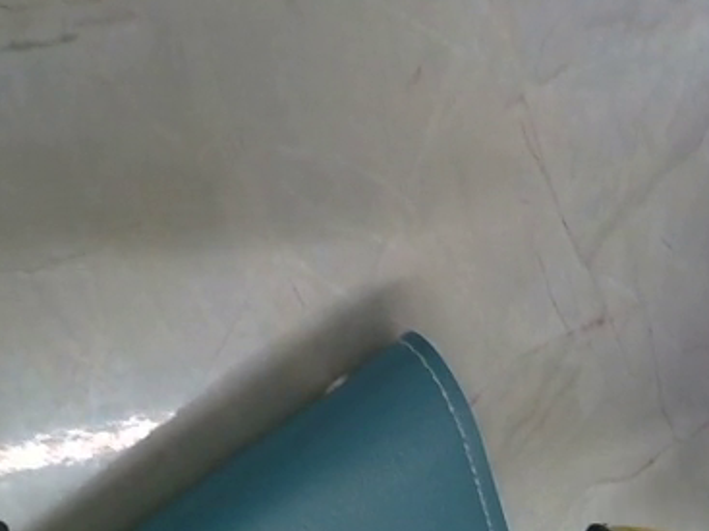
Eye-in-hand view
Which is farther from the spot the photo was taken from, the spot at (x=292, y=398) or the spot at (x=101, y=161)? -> the spot at (x=292, y=398)
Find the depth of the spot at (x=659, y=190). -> 0.165 meters
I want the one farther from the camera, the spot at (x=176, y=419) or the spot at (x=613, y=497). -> the spot at (x=613, y=497)
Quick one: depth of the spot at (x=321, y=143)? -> 0.114 meters
